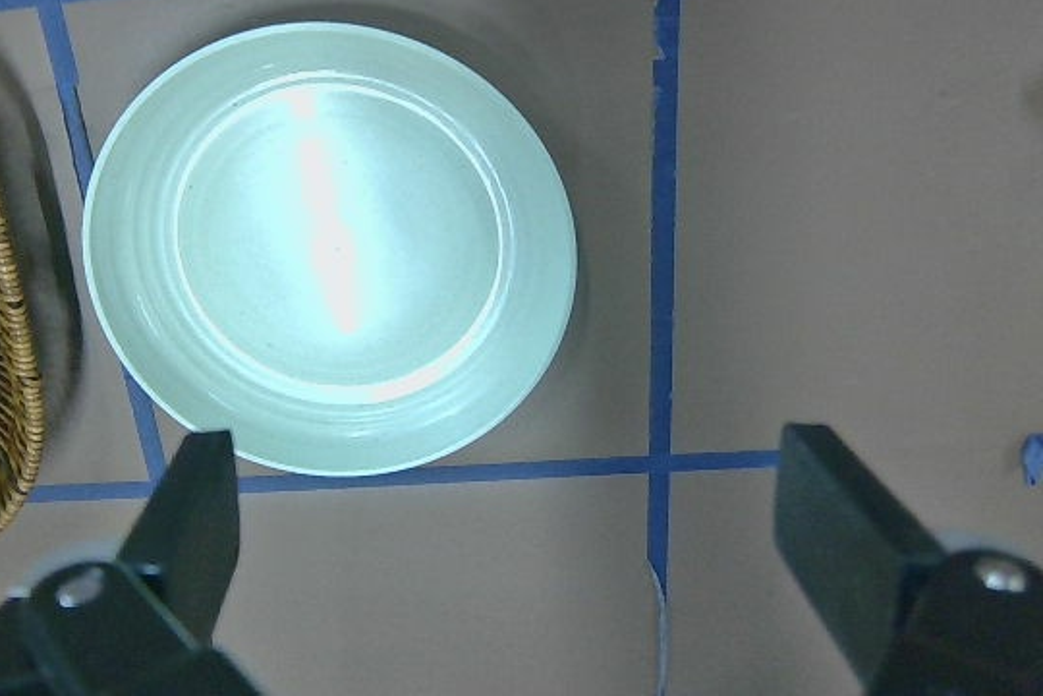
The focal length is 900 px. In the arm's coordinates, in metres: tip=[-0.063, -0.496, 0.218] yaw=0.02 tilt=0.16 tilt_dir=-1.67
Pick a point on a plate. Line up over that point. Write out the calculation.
Plate: at (329, 231)
Going straight down, the gripper lands at: (490, 142)
Offset right in the image ≈ -0.067 m
Offset up in the image ≈ -0.041 m
Image right, in the arm's axes = (cos(yaw), sin(yaw)) = (cos(0.02), sin(0.02)) = (1.000, 0.020)
Image up, in the arm's axes = (-sin(yaw), cos(yaw)) = (-0.020, 1.000)
Move = offset right × image right + offset up × image up = -0.067 × (1.000, 0.020) + (-0.041) × (-0.020, 1.000) = (-0.066, -0.042) m
New position = tip + move = (-0.063, -0.496) + (-0.066, -0.042) = (-0.129, -0.538) m
Length of the move = √((-0.066)² + (-0.042)²) = 0.078 m
Already lined up (within 0.02 m)? 0.078 ≥ 0.02, so no
